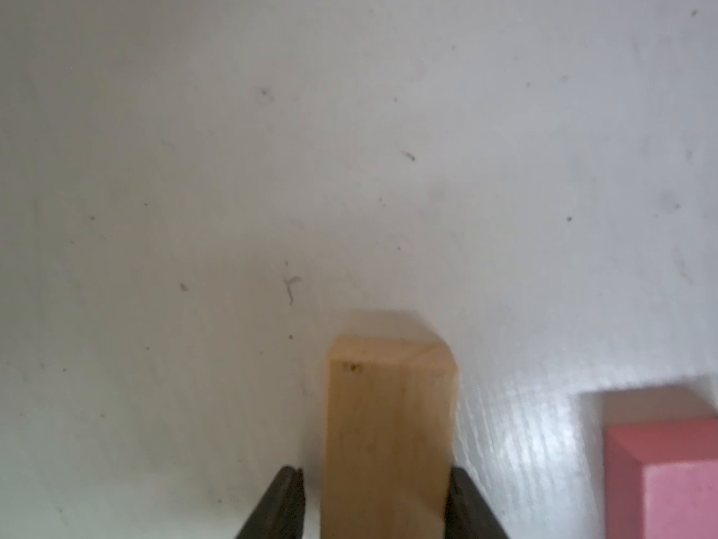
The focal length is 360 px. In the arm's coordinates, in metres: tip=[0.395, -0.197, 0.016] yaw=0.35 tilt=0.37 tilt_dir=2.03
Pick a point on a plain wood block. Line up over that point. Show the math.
Plain wood block: pixel (386, 436)
Spot straight below the gripper: (374, 485)
Gap right in the image ~ 0.003 m
Gap up in the image ~ 0.021 m
Image right, in the arm's axes = (cos(yaw), sin(yaw)) = (cos(0.35), sin(0.35)) = (0.939, 0.343)
Image up, in the arm's axes = (-sin(yaw), cos(yaw)) = (-0.343, 0.939)
Move = gap right * image right + gap up * image up = 0.003 * (0.939, 0.343) + 0.021 * (-0.343, 0.939) = (-0.004, 0.021) m
Goal = tip + move = (0.395, -0.197) + (-0.004, 0.021) = (0.391, -0.176) m
Distance to move = sqrt((-0.004)**2 + 0.021**2) = 0.021 m
Lined up already (within 0.02 m)? 0.021 >= 0.02, so no
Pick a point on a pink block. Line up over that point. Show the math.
Pink block: pixel (694, 508)
Spot straight below the gripper: (374, 485)
Gap right in the image ~ 0.070 m
Gap up in the image ~ 0.004 m
Image right, in the arm's axes = (cos(yaw), sin(yaw)) = (cos(0.35), sin(0.35)) = (0.939, 0.343)
Image up, in the arm's axes = (-sin(yaw), cos(yaw)) = (-0.343, 0.939)
Move = gap right * image right + gap up * image up = 0.070 * (0.939, 0.343) + 0.004 * (-0.343, 0.939) = (0.064, 0.028) m
Goal = tip + move = (0.395, -0.197) + (0.064, 0.028) = (0.459, -0.169) m
Distance to move = sqrt(0.064**2 + 0.028**2) = 0.070 m
Lined up already (within 0.02 m)? 0.070 >= 0.02, so no
